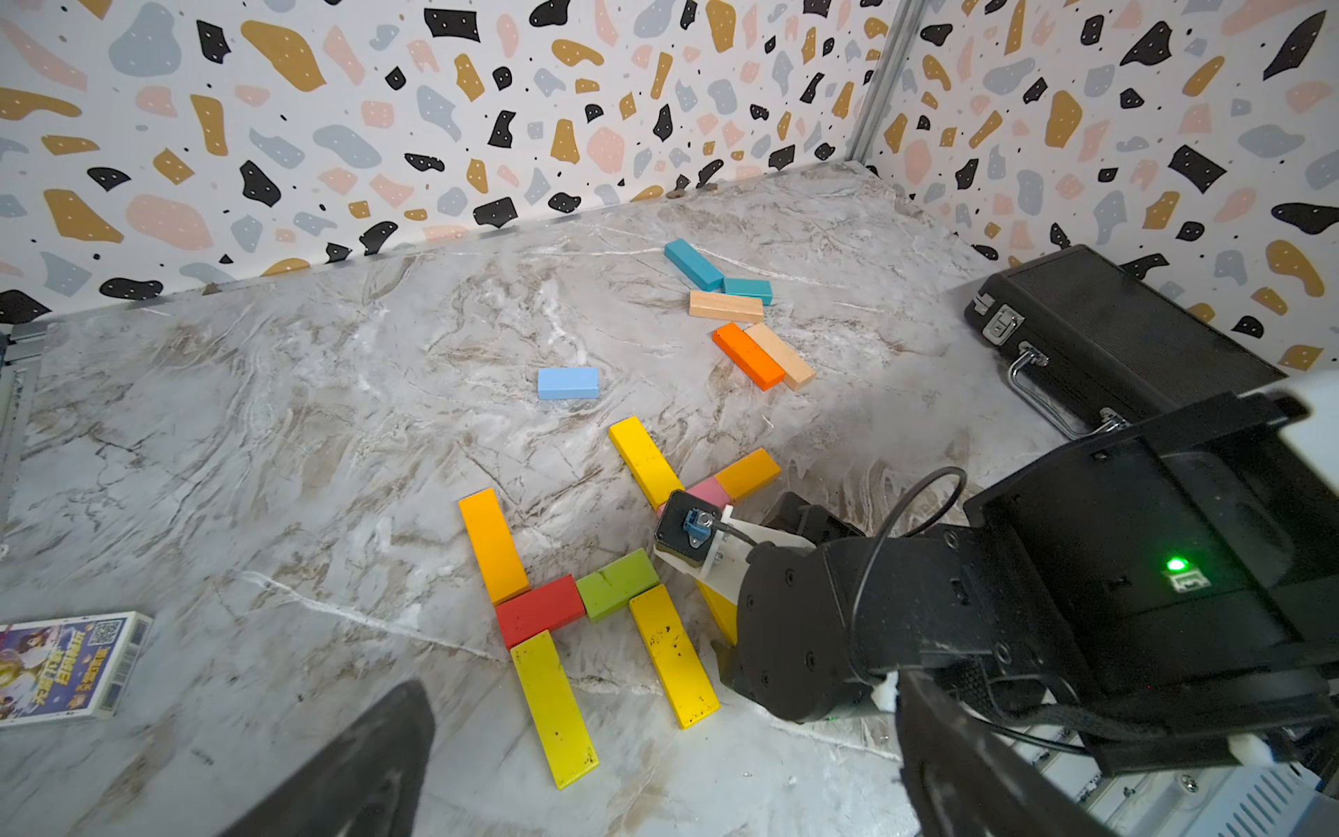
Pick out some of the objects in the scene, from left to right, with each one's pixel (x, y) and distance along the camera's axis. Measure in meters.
1. yellow block: [505, 578], 0.358 m
2. red block: [557, 604], 0.350 m
3. yellow block: [570, 752], 0.301 m
4. blue block: [570, 383], 0.467 m
5. yellow block: [652, 473], 0.420 m
6. yellow block: [690, 693], 0.325 m
7. blue block: [704, 276], 0.578 m
8. beige wooden block: [718, 306], 0.553 m
9. yellow block: [745, 476], 0.427 m
10. blue block: [761, 290], 0.575 m
11. orange block: [763, 370], 0.504 m
12. beige wooden block: [798, 373], 0.506 m
13. black briefcase: [1088, 344], 0.497 m

